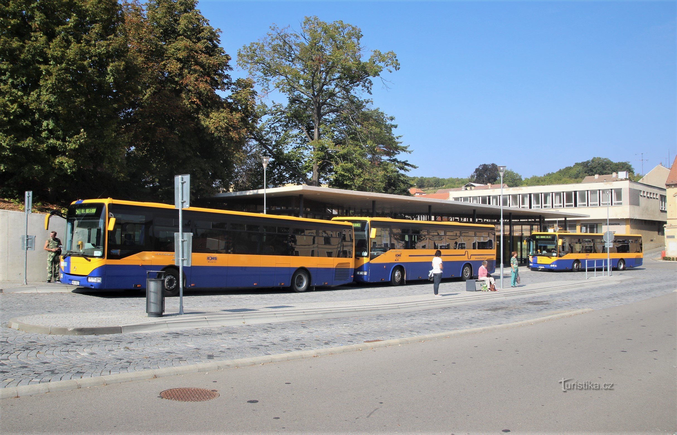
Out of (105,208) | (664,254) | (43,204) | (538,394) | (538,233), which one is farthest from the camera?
(664,254)

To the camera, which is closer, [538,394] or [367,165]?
[538,394]

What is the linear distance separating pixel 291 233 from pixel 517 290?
10729mm

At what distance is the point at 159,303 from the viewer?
1118 centimetres

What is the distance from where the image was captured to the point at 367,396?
6297 millimetres

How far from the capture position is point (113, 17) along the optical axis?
22422mm

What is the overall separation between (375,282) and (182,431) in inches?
821

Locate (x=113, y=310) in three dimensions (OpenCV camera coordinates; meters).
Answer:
(-5.77, 2.38, 12.83)

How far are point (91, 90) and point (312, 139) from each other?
23.0 metres

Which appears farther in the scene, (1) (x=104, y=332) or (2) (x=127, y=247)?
(2) (x=127, y=247)

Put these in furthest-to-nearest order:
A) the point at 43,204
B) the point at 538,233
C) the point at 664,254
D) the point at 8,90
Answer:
the point at 664,254, the point at 538,233, the point at 43,204, the point at 8,90

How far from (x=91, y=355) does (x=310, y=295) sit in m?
12.2

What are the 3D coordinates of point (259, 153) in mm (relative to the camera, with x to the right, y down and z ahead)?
(-6492, -5306, 41375)

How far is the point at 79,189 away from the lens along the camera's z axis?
2569 centimetres

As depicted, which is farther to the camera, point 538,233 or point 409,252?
point 538,233

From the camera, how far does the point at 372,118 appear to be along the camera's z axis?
42.8 m

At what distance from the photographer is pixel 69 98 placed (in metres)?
20.0

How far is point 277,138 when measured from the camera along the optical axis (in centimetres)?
4247

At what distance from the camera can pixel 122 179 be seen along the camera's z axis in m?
23.5

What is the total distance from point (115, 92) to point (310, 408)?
21.3m

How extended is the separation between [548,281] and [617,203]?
48383 millimetres

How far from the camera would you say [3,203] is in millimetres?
21516

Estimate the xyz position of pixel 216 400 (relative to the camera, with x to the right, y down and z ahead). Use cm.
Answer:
(-146, 218, 598)
